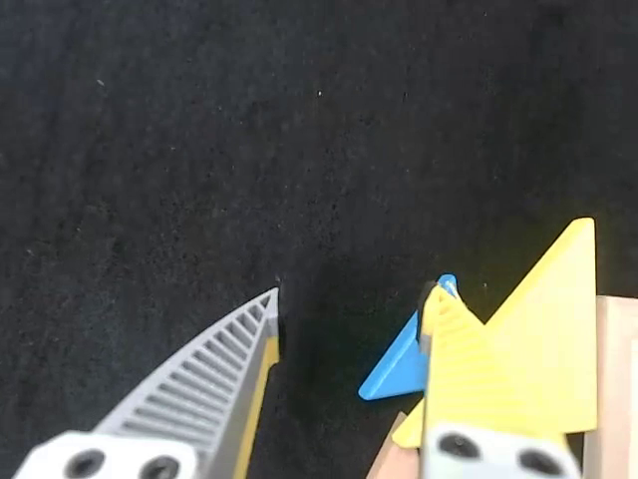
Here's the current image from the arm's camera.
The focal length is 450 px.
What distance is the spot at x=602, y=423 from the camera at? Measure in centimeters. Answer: 14.6 centimeters
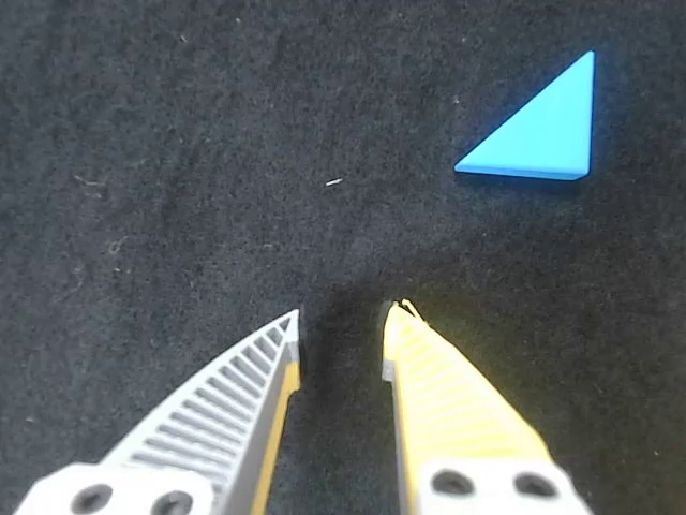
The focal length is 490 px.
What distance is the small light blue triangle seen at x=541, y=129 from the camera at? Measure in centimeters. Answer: 12.7 centimeters
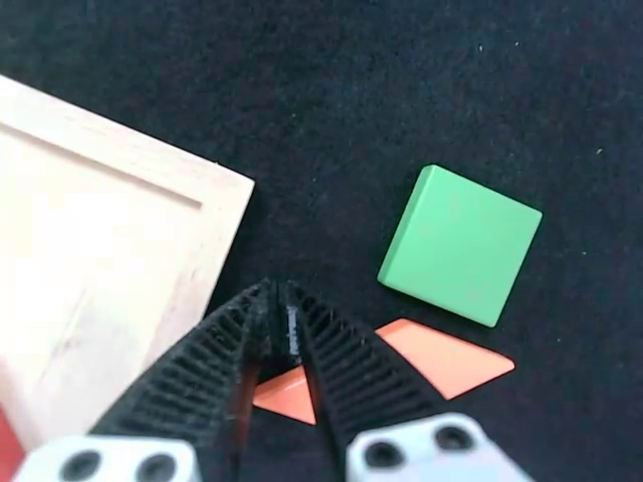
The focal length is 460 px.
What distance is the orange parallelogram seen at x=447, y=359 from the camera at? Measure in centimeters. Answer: 13.0 centimeters
